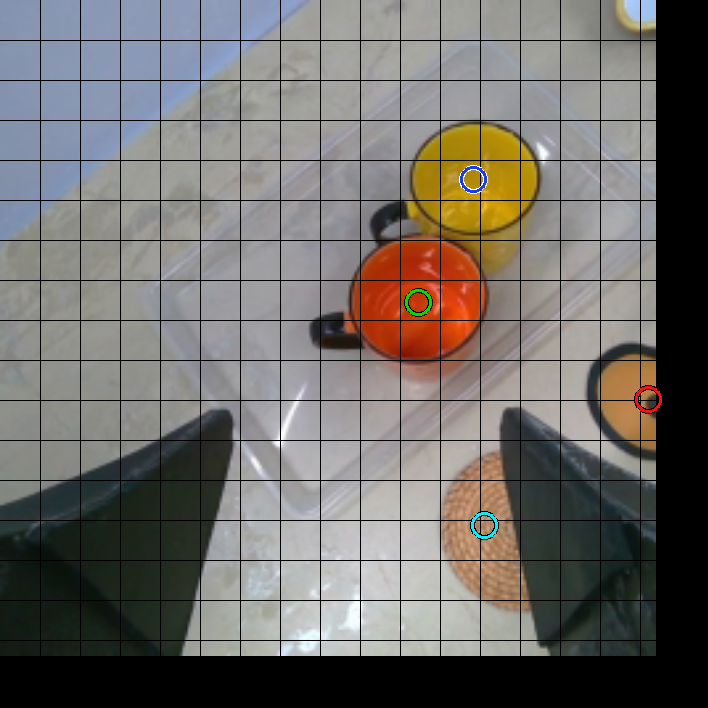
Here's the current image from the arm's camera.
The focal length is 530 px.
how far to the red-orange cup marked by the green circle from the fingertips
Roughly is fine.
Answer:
0.27 meters
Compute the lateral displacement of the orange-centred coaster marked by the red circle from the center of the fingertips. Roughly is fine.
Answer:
0.20 meters to the right
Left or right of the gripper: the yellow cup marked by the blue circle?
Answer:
Right
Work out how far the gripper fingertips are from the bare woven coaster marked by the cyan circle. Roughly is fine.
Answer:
0.27 meters
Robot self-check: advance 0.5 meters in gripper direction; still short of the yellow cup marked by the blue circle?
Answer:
No
